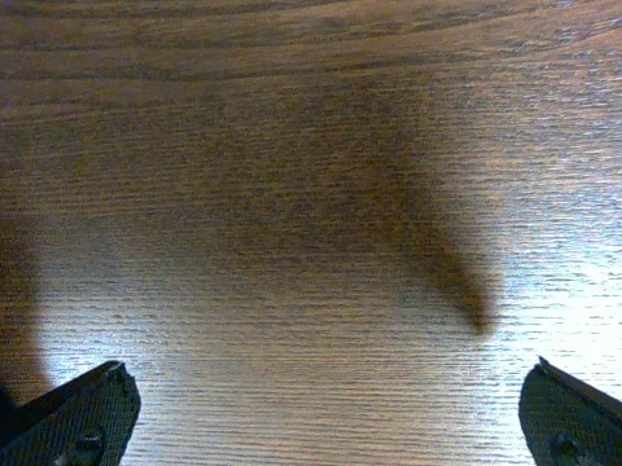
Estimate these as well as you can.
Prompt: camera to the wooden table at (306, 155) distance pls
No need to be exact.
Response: The wooden table at (306, 155) sits 105 mm from the camera.

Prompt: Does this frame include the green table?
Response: No.

